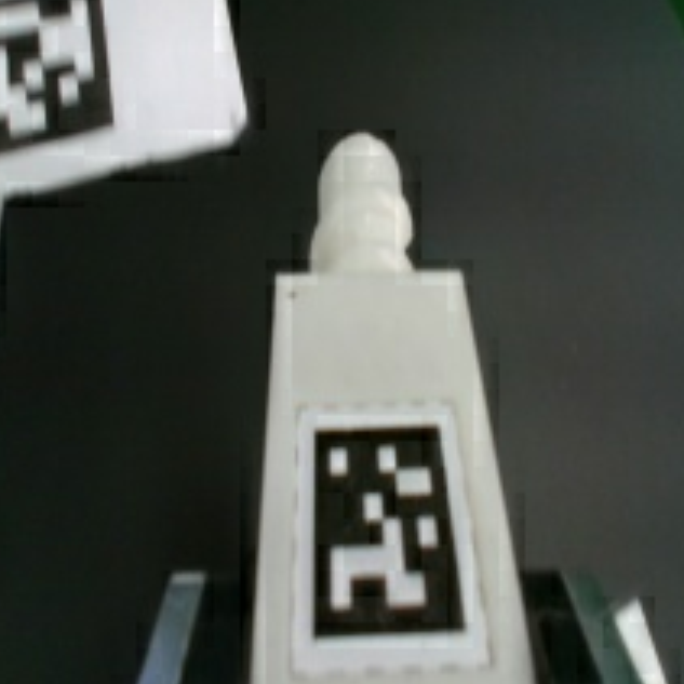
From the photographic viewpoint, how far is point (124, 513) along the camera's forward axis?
0.530 ft

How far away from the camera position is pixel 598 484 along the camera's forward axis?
192mm

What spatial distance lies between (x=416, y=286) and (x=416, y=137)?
13.6 centimetres

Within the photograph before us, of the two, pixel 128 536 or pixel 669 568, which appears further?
pixel 669 568

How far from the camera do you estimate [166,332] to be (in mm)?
180

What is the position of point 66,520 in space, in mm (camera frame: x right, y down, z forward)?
(-84, 31, 158)

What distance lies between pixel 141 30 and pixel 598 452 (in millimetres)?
207

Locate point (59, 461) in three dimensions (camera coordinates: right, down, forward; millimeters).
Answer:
(-88, 21, 163)

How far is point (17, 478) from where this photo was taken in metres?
0.159

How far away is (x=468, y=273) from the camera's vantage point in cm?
20.8

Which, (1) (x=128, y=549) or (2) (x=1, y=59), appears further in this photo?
(2) (x=1, y=59)

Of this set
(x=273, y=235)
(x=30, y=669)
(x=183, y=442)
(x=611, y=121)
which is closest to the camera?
(x=30, y=669)

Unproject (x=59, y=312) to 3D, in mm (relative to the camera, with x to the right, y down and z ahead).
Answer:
(-96, -6, 176)

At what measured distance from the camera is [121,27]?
21.3cm

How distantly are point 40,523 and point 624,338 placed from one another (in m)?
0.218

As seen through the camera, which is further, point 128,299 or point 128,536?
point 128,299

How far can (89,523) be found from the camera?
159mm

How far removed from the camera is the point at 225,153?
0.205 m

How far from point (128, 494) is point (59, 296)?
1.89 inches

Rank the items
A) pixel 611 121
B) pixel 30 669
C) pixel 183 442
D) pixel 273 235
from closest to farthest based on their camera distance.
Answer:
pixel 30 669
pixel 183 442
pixel 273 235
pixel 611 121

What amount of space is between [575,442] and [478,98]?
0.098 metres

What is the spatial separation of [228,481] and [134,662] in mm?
40

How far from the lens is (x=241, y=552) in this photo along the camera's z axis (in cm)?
16.4
